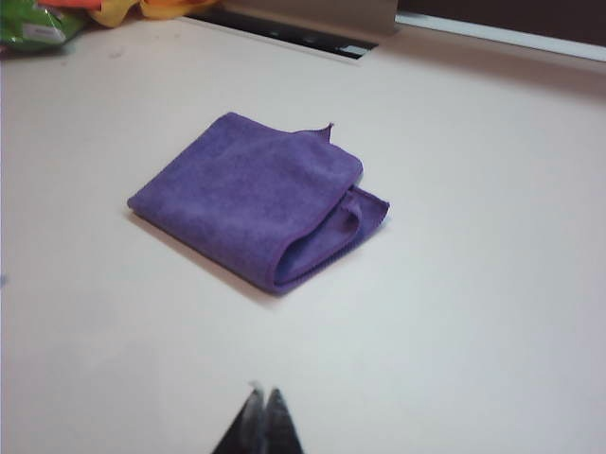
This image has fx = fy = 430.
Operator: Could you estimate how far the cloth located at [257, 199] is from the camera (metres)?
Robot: 0.354 metres
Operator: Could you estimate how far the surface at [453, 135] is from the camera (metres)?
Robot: 0.423 metres
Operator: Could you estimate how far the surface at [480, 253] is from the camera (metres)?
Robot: 0.311 metres
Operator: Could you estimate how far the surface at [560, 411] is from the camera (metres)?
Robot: 0.228 metres
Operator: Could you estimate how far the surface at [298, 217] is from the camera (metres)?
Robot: 0.337 metres
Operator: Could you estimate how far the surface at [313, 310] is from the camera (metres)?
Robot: 0.284 metres
